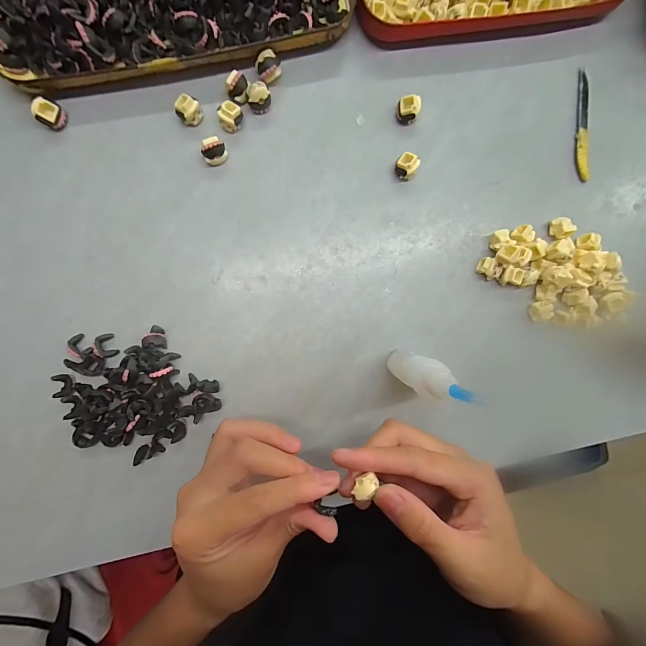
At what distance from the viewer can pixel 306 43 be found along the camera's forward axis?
0.722ft

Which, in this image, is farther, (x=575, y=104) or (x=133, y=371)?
(x=575, y=104)

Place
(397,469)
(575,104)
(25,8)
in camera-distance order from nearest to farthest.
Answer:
(397,469), (25,8), (575,104)

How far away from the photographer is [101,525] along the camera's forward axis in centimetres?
23.2

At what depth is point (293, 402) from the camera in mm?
240

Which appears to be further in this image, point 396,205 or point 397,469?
point 396,205

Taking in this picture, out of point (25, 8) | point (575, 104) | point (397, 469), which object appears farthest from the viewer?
point (575, 104)

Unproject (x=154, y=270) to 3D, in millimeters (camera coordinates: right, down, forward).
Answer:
(-120, -38, 231)

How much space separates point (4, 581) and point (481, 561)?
31.3 cm

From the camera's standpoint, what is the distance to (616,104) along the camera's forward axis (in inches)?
9.78

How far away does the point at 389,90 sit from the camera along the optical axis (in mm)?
236

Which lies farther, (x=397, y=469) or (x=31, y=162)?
(x=31, y=162)

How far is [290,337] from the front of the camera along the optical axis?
0.24 m

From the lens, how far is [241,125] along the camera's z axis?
9.01 inches

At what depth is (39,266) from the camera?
22.4 centimetres

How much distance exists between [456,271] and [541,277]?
0.06 metres

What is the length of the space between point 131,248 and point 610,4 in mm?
381

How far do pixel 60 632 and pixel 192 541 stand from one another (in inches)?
20.91

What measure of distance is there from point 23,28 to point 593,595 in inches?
25.73

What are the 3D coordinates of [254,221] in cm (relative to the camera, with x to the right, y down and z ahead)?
(-4.9, -7.3, 23.3)

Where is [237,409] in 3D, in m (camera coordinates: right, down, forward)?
(-0.063, 0.064, 0.238)

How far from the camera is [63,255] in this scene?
8.76 inches

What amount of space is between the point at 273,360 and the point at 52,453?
0.17 metres
